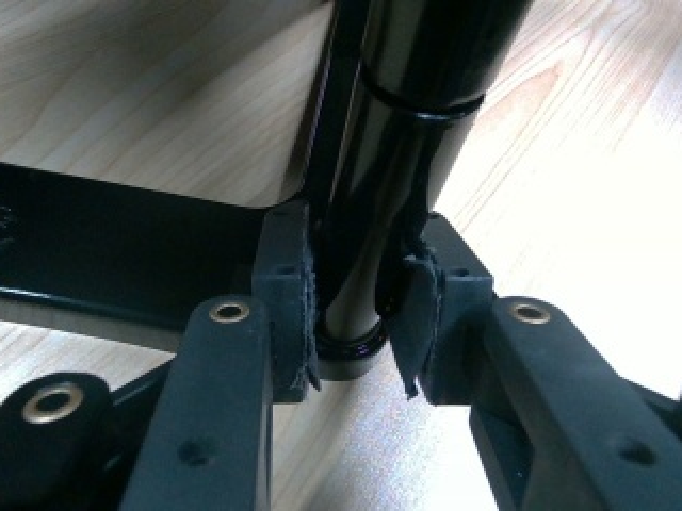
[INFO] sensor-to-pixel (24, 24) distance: 17.4 centimeters
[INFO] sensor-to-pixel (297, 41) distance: 19.1 centimeters
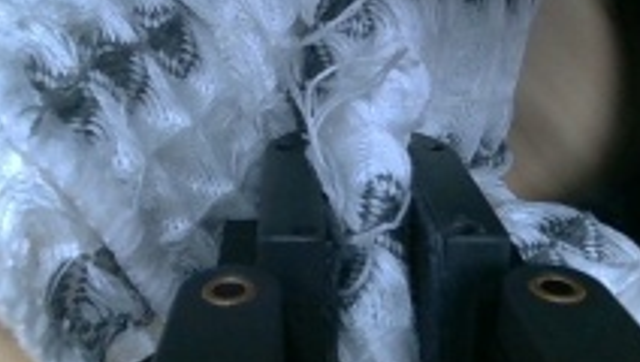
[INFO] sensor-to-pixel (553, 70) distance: 19.3 centimeters
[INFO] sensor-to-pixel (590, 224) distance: 11.0 centimeters
